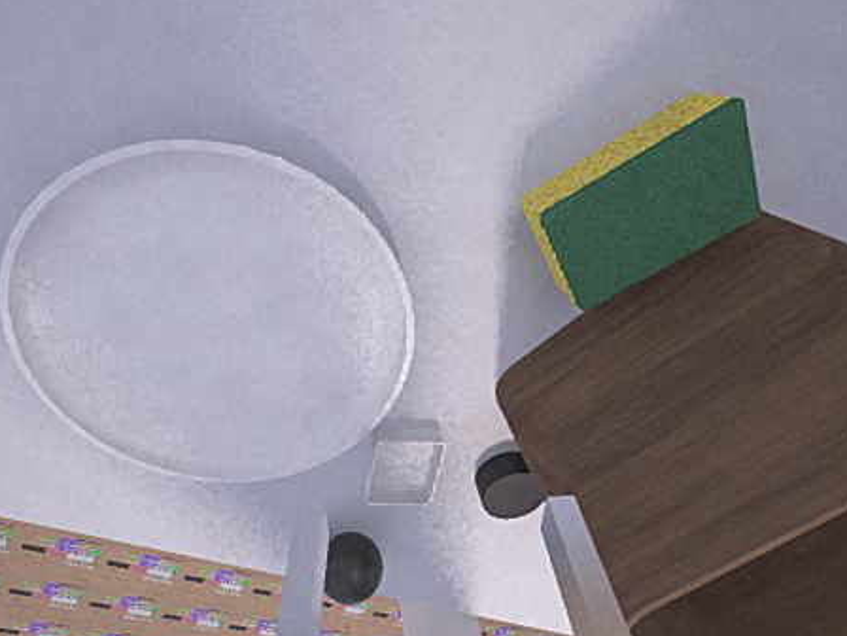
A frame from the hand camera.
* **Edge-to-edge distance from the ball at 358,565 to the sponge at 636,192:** 25.8 centimeters
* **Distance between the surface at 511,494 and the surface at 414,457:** 8.5 centimeters
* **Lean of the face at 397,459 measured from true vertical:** 90°
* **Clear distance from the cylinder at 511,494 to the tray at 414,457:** 3.9 centimeters
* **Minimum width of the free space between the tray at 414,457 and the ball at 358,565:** 3.8 centimeters
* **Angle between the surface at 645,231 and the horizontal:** 0°
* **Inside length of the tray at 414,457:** 6.6 centimeters
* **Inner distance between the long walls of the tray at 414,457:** 5.1 centimeters
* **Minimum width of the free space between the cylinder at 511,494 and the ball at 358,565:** 9.6 centimeters
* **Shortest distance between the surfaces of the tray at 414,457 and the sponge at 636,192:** 14.1 centimeters
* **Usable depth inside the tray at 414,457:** 1.4 centimeters
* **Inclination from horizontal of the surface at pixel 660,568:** 90°
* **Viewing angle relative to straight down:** 31°
